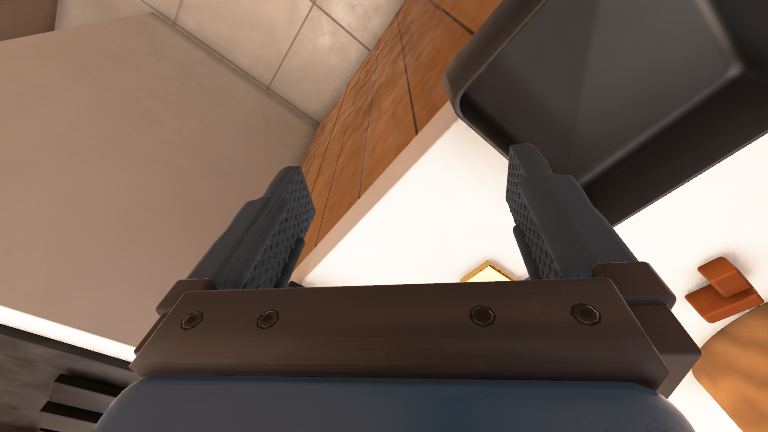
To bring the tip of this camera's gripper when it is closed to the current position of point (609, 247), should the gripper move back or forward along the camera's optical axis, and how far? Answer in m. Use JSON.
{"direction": "back", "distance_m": 0.072}

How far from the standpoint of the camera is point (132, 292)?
448mm

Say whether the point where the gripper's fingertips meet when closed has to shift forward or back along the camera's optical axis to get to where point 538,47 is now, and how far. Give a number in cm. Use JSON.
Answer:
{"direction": "forward", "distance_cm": 2.7}

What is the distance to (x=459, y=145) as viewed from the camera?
0.220 meters

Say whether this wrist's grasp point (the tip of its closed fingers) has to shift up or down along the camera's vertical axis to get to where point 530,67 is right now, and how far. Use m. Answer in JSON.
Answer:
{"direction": "up", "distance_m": 0.070}

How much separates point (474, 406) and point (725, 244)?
1.190 ft

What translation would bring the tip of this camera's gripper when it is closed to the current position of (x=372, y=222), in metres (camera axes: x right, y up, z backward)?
(-0.019, -0.022, -0.111)

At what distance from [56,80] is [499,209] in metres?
0.805

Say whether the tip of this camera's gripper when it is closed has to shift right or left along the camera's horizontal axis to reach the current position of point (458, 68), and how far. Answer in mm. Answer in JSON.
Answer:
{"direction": "right", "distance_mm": 30}

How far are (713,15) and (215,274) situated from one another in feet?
0.874

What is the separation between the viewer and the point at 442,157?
0.741 ft

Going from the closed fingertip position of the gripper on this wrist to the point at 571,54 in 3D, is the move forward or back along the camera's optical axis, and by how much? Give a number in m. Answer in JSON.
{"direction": "forward", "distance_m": 0.029}

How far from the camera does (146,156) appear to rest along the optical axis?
0.603 meters

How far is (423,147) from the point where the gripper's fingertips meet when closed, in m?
0.088

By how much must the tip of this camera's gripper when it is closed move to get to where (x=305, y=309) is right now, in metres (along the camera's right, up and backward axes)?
(-0.026, -0.036, 0.086)

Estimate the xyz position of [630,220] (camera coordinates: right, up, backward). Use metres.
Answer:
(0.201, -0.004, -0.259)

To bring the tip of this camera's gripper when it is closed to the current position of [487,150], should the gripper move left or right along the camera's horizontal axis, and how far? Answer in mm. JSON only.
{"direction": "right", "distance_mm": 63}

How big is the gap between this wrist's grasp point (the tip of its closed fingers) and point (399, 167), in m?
0.101

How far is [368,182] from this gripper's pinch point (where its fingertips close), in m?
0.149

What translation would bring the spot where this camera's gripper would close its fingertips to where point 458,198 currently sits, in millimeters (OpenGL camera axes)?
(49, -3, -95)
